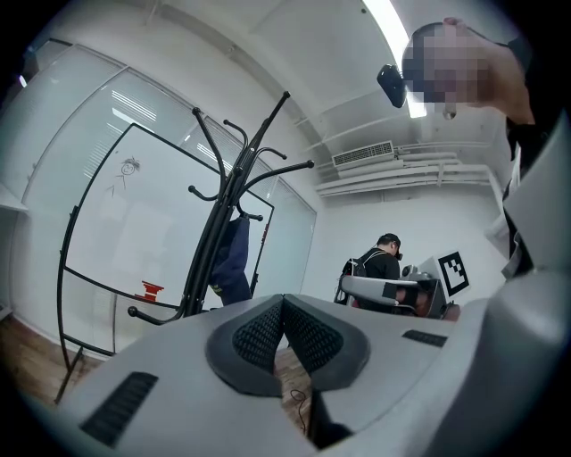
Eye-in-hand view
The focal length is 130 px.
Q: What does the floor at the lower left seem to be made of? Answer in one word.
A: Wood
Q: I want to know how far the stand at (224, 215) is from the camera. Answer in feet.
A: 1.0
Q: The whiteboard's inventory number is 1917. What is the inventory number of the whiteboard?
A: The whiteboard's inventory number is 1917.
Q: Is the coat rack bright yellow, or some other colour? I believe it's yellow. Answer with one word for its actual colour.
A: Black
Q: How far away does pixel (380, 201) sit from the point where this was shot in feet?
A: 7.0
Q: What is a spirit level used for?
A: A spirit level is used to check whether a surface is perfectly horizontal or vertical.
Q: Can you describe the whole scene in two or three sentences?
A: A wide-angle view shows an indoor room with pale walls, pipes along the upper wall and a bright ceiling light. A coat rack stands in front of a whiteboard on the left, and a person in dark clothes is near some pale equipment in the background. Another person with a blurred face leans in at the upper right, and a pale gripper with dark textured pads fills the foreground.
